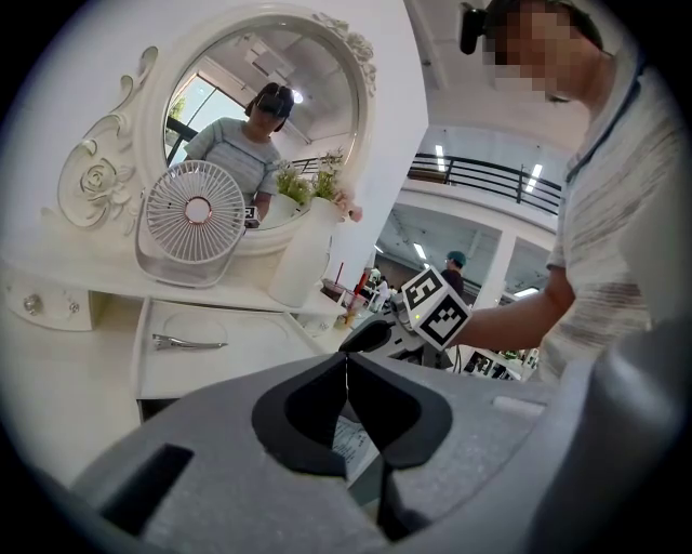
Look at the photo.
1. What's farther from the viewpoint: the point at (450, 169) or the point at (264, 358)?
the point at (450, 169)
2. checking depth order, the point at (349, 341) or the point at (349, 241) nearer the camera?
the point at (349, 341)
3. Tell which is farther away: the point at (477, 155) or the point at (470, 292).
the point at (470, 292)
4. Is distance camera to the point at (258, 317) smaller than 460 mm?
yes
